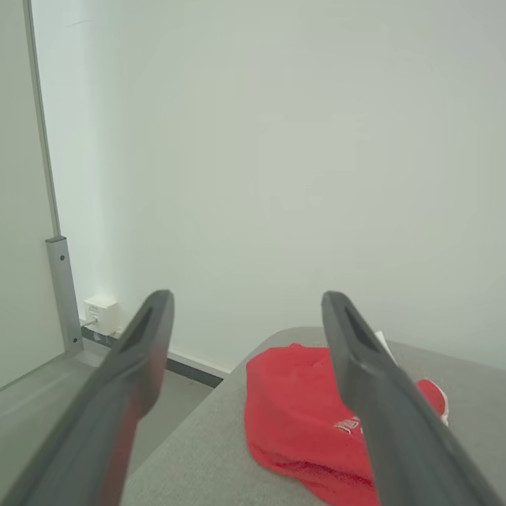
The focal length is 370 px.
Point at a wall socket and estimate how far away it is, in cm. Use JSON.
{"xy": [99, 304], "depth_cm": 103.3}
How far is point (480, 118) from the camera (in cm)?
52.9
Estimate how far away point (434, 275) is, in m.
0.620
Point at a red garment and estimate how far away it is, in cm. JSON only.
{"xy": [306, 444], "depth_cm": 28.9}
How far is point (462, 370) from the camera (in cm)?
41.5
